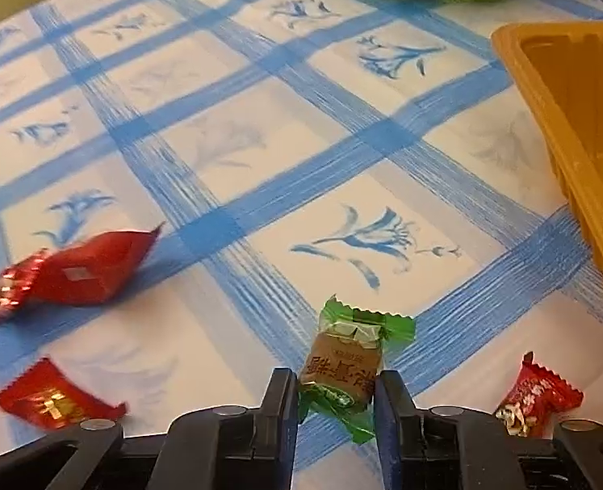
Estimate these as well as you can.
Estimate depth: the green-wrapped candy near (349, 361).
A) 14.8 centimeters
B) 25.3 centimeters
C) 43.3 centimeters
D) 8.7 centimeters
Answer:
A
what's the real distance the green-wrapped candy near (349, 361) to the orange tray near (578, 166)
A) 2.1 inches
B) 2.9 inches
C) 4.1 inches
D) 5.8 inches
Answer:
C
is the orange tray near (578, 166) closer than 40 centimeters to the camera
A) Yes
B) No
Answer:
A
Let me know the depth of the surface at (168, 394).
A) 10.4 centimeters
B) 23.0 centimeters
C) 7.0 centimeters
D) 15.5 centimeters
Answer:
B
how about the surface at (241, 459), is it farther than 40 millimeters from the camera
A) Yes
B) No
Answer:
A
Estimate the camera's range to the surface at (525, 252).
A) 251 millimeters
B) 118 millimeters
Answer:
A
